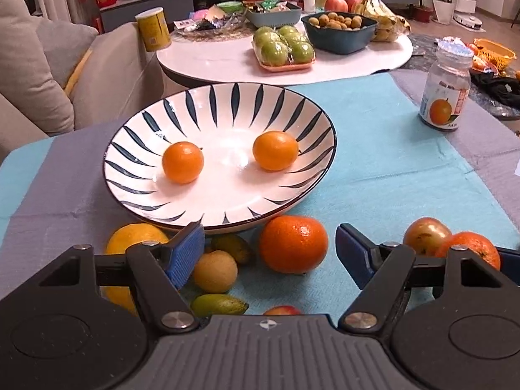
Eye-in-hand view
(1) Set the gripper width for the smaller orange at (183,157): how wide is it?
A: 31 mm
B: 15 mm
Solution: A
